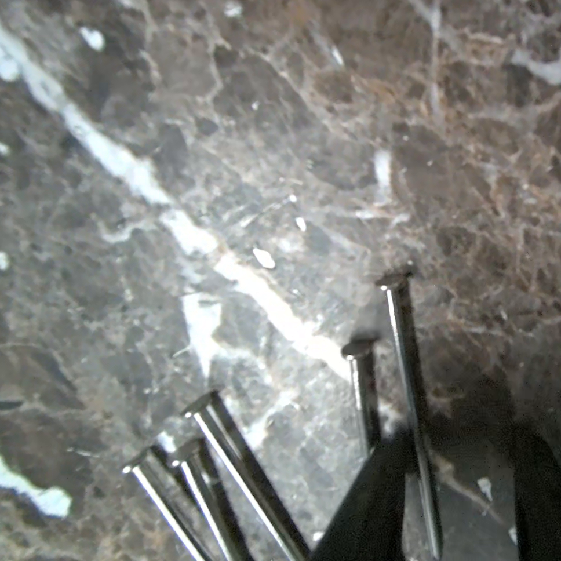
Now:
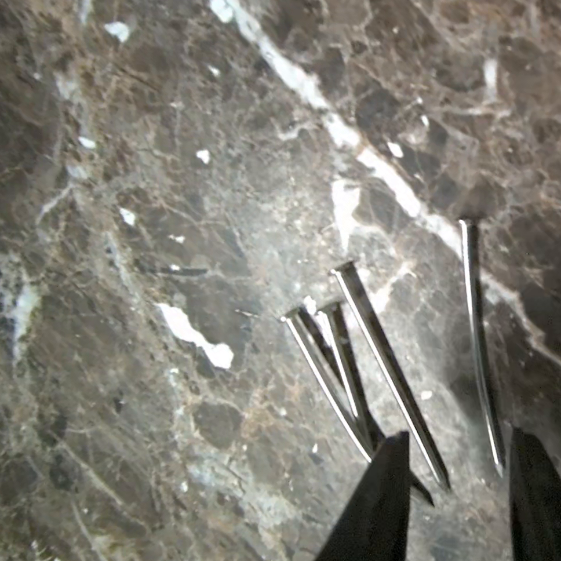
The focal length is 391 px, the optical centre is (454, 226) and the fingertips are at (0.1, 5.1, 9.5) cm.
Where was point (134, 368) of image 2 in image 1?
out of view
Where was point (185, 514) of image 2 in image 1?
out of view
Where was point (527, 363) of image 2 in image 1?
[434, 498]
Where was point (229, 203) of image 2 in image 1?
[43, 321]
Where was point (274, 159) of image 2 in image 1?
[100, 267]
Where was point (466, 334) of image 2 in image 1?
[362, 471]
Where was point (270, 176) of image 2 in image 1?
[98, 288]
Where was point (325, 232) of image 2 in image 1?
[178, 356]
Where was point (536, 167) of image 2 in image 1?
[441, 282]
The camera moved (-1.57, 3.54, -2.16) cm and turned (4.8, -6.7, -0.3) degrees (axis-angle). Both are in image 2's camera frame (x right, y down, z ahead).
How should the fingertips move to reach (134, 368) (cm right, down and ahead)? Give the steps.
In image 1: out of view, so can't triangulate
Depth: about 13.3 cm
Right of the camera: about -11.0 cm
Down from the camera: about 4.5 cm
From the fingertips = (right, down, depth) - fingertips = (-11.0, 4.5, 13.3) - (0.1, 5.1, 9.5) = (-11.1, -0.6, 3.8) cm
If I closed now, would that point be between the fingertips? no
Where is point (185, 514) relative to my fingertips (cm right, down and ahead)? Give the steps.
In image 1: out of view, so can't triangulate
Depth: about 13.6 cm
Right of the camera: about -9.4 cm
Down from the camera: about 9.4 cm
From the fingertips = (right, down, depth) - fingertips = (-9.4, 9.4, 13.6) - (0.1, 5.1, 9.5) = (-9.5, 4.3, 4.1) cm
If I closed now, would that point be between the fingertips? no
